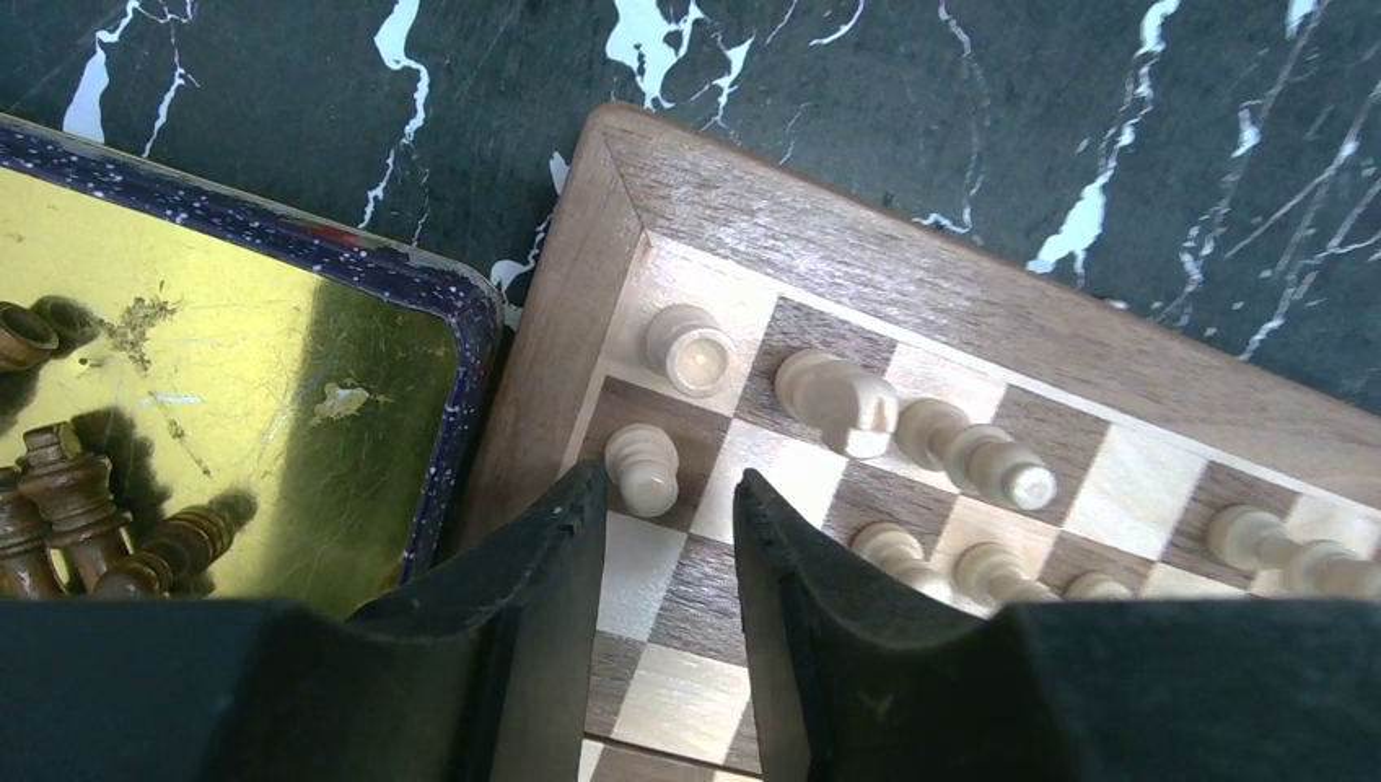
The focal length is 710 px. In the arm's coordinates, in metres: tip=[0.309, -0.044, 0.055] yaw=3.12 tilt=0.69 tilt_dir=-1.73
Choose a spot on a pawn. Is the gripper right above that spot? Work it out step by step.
Pawn: at (640, 456)
Going straight down, the gripper lands at: (666, 481)
Offset right in the image ≈ -0.005 m
Offset up in the image ≈ 0.005 m
Image right, in the arm's axes = (cos(yaw), sin(yaw)) = (cos(3.12), sin(3.12)) = (-1.000, 0.022)
Image up, in the arm's axes = (-sin(yaw), cos(yaw)) = (-0.022, -1.000)
Move = offset right × image right + offset up × image up = -0.005 × (-1.000, 0.022) + 0.005 × (-0.022, -1.000) = (0.005, -0.005) m
Goal = tip + move = (0.309, -0.044) + (0.005, -0.005) = (0.314, -0.049) m
Length of the move = √(0.005² + (-0.005)²) = 0.007 m
Lined up (within 0.02 m)? 0.007 < 0.02, so yes
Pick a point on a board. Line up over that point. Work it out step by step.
Board: at (1171, 435)
Going straight down, the gripper lands at: (666, 481)
Offset right in the image ≈ 0.130 m
Offset up in the image ≈ 0.003 m
Image right, in the arm's axes = (cos(yaw), sin(yaw)) = (cos(3.12), sin(3.12)) = (-1.000, 0.022)
Image up, in the arm's axes = (-sin(yaw), cos(yaw)) = (-0.022, -1.000)
Move = offset right × image right + offset up × image up = 0.130 × (-1.000, 0.022) + 0.003 × (-0.022, -1.000) = (-0.130, 0.000) m
Goal = tip + move = (0.309, -0.044) + (-0.130, 0.000) = (0.179, -0.044) m
Length of the move = √((-0.130)² + 0.000²) = 0.130 m
Lined up already (within 0.02 m)? 0.130 ≥ 0.02, so no
